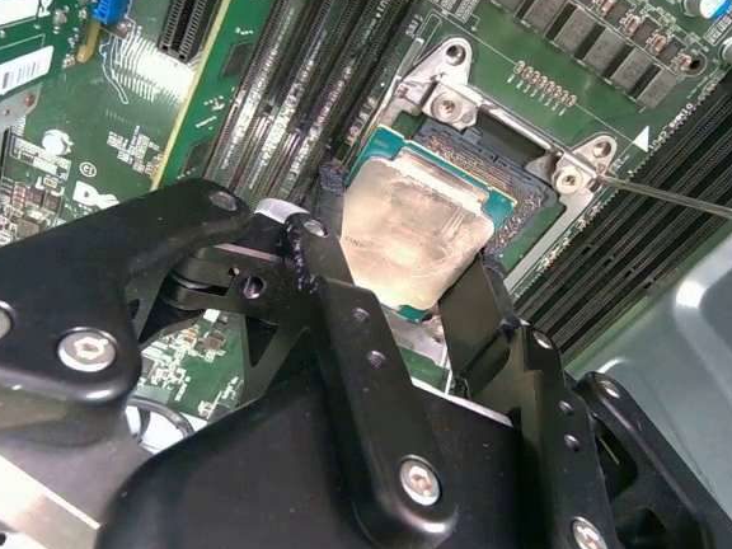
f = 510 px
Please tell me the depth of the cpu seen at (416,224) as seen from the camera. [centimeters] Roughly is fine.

14 cm

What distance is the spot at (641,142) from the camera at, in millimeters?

154 mm

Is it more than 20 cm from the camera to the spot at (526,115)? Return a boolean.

false

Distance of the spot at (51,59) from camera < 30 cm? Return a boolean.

true

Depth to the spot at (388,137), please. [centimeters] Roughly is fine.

14 cm

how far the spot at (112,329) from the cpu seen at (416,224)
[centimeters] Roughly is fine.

9 cm

